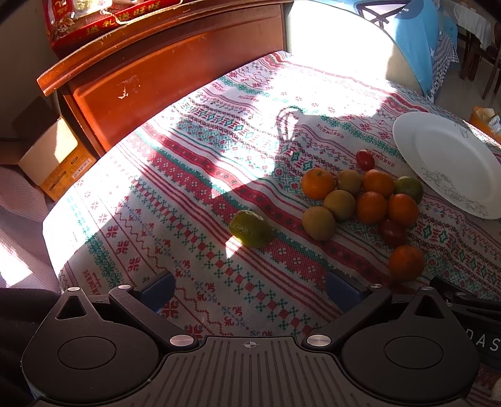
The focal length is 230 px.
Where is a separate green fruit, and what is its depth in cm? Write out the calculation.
Position in the image: (249, 228)
Endpoints: (235, 214), (267, 245)
Apparent size = sqrt((267 - 235)^2 + (245 - 214)^2) = 45 px
Real size ≈ 3.5 cm
Distance from the camera = focal length * real size / apparent size = 230 * 3.5 / 45 = 17.9 cm
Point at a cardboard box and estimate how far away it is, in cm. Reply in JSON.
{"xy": [56, 160], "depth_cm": 31.2}
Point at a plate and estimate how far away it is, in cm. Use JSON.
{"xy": [444, 153], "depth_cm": 22.7}
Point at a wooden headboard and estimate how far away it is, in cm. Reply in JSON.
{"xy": [136, 69], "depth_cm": 25.1}
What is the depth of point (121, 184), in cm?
25.4
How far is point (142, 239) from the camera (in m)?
0.208
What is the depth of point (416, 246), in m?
0.174
